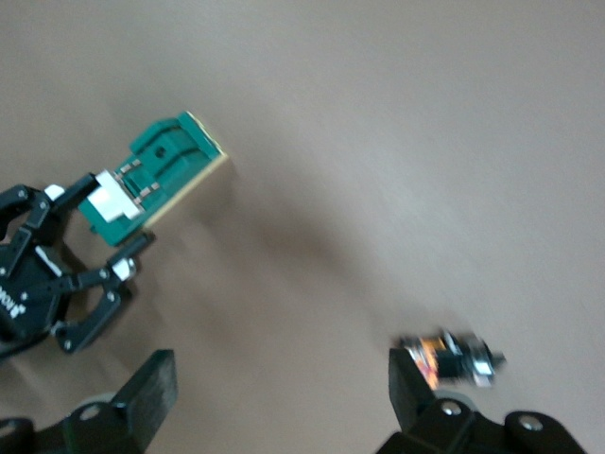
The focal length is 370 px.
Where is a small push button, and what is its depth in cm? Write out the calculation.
Position in the image: (453, 357)
Edge pixels: (449, 332), (452, 381)
Apparent size = √((452 - 449)² + (381 - 332)²) = 49 px
Actual size ≈ 3.7 cm
Distance from the camera = focal length × actual size / apparent size = 370 × 3.7 / 49 = 27.9 cm
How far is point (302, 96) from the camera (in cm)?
29.8
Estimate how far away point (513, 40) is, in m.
0.28
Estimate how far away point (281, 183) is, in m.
0.31
